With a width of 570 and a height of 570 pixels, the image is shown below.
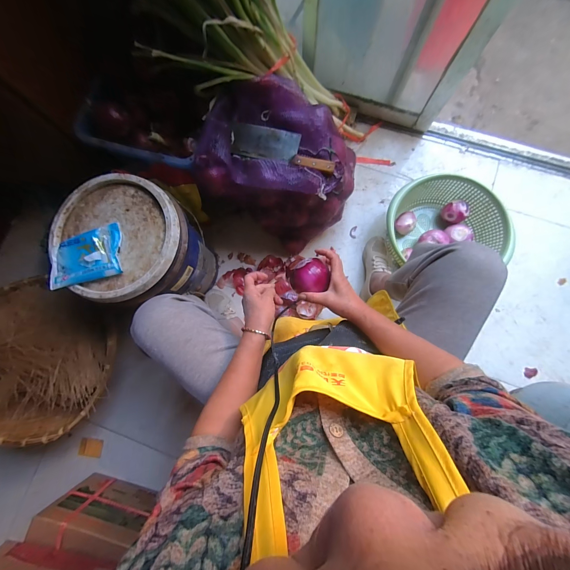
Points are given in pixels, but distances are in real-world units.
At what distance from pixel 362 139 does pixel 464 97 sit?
64.8cm

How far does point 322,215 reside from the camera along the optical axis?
0.79 m

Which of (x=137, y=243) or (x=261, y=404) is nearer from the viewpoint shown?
(x=261, y=404)

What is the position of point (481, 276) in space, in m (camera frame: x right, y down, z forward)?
(0.334, -0.015, 0.451)

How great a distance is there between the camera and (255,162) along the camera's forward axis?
2.248 feet

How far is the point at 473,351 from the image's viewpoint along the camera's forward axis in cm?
90.4

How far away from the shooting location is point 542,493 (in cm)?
17.6

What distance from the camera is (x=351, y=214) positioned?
98.0 centimetres

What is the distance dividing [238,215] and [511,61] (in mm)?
1410

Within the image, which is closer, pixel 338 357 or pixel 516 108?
pixel 338 357

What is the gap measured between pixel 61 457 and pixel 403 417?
1.25 metres

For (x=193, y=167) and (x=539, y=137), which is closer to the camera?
(x=193, y=167)

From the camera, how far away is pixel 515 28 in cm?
114.2

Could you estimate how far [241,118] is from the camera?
70.7 cm

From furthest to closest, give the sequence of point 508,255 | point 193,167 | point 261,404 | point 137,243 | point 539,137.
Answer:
1. point 539,137
2. point 508,255
3. point 193,167
4. point 137,243
5. point 261,404

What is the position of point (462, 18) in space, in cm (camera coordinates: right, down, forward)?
(43.5, -65.4, 65.0)

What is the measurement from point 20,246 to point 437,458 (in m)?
1.60

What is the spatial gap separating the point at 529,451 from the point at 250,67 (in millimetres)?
886

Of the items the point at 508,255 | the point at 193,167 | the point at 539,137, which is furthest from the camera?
the point at 539,137

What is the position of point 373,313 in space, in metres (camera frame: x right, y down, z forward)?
(0.159, 0.051, 0.475)

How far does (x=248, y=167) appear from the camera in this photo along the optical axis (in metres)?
0.69

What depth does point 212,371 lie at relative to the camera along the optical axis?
19.63 inches

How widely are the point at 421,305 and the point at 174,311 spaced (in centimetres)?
47.8
